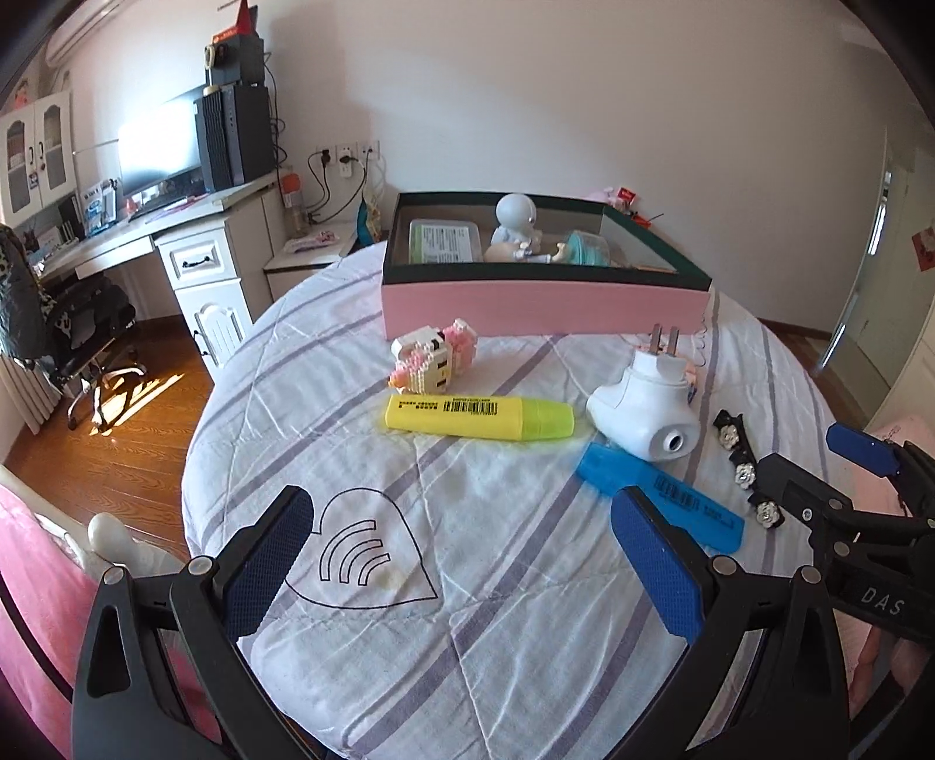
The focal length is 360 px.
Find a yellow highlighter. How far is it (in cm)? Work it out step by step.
Position in the image: (501, 418)
Edge pixels: (385, 416), (574, 420)
Span in pixels = √((574 − 385)² + (420 − 416)²) = 189 px
Real span ≈ 10.2 cm
Distance = focal length × real span / span in pixels = 360 × 10.2 / 189 = 19.4 cm
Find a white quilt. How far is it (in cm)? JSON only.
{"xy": [462, 605], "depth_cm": 12.3}
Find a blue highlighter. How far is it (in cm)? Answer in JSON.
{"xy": [605, 468], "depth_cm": 16.1}
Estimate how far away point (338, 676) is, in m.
0.097
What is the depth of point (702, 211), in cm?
129.2
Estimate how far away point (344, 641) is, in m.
0.109
